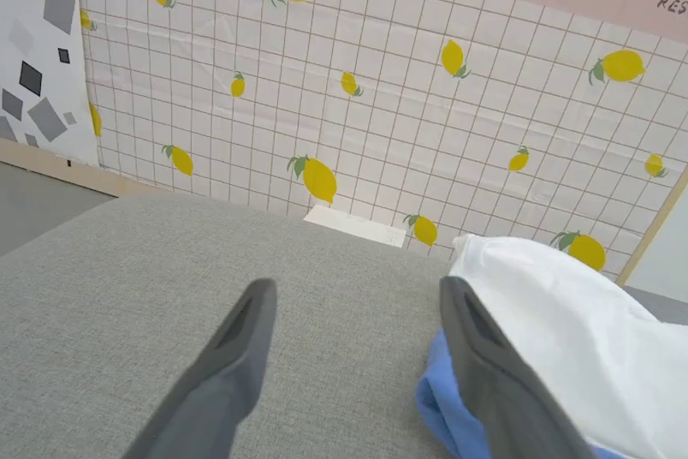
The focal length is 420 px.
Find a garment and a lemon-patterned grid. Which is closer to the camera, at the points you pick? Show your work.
Garment: at (651, 378), depth ~ 25.9 cm
Lemon-patterned grid: at (393, 97), depth ~ 83.4 cm
Comparison: 25.9 < 83.4
Answer: garment
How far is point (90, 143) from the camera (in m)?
1.07
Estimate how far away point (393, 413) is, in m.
0.24
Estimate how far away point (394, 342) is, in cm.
29.5
